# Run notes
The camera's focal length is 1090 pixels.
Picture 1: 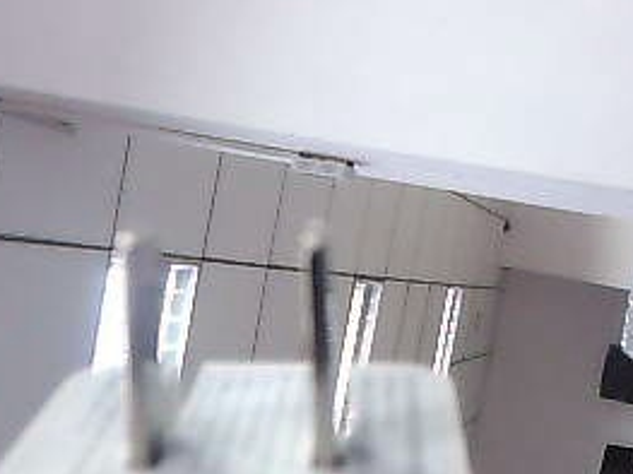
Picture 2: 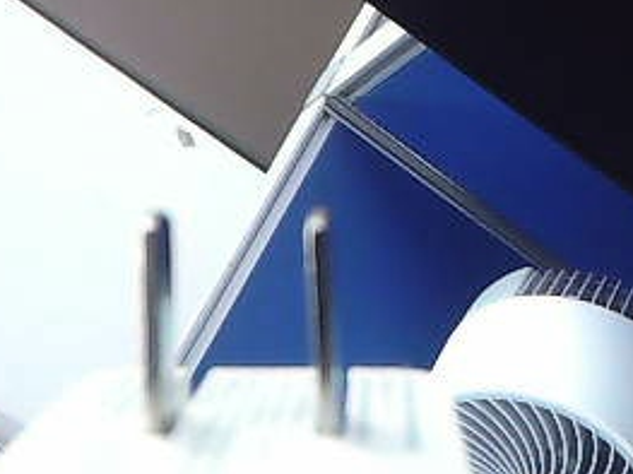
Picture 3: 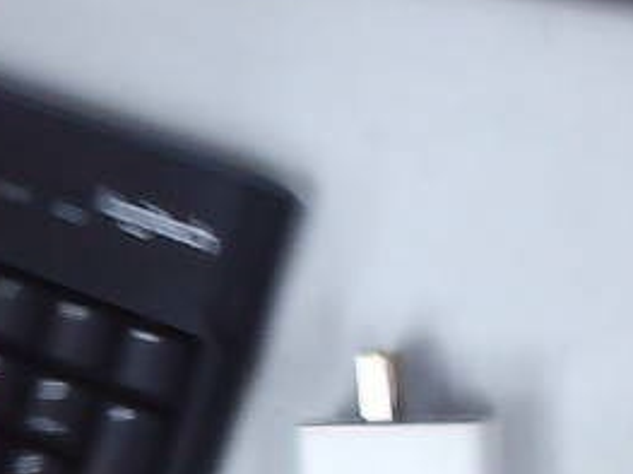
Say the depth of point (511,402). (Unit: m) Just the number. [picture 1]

4.64

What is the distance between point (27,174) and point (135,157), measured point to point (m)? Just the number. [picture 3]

0.03

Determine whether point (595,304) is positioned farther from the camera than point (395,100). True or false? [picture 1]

True

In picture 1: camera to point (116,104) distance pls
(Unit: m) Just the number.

2.11

